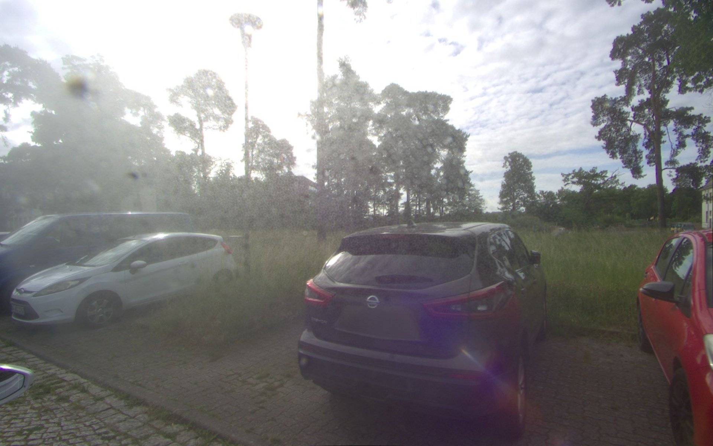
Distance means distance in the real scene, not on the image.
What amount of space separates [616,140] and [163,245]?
4588 cm

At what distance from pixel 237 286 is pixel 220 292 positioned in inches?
12.1

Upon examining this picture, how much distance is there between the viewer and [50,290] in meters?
5.65

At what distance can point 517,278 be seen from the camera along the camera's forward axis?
9.48ft

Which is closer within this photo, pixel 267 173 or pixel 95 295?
pixel 95 295

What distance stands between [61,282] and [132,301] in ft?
3.50

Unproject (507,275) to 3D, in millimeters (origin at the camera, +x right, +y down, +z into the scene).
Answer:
(1141, 332, 2765)

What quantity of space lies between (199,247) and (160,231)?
1011 mm

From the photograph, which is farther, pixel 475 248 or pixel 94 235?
pixel 94 235

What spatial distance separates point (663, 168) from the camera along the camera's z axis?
1351 inches

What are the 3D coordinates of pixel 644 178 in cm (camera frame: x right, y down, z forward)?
(2940, -505, 3731)

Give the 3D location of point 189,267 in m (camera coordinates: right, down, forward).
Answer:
(-3.42, 0.73, 7.45)

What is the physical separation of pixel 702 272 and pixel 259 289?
5.73 m

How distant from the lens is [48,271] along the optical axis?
619cm

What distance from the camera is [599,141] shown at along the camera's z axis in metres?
39.2

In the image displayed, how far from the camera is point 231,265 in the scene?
684 cm

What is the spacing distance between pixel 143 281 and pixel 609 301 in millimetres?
7896

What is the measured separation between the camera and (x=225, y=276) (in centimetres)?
637

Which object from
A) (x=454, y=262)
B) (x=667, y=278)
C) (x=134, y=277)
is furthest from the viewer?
(x=134, y=277)

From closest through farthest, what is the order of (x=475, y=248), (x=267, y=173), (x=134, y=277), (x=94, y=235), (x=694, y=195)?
(x=475, y=248)
(x=134, y=277)
(x=94, y=235)
(x=694, y=195)
(x=267, y=173)

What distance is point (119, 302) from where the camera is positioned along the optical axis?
640cm

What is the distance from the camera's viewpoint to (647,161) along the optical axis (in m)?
37.2

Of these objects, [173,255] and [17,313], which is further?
[173,255]
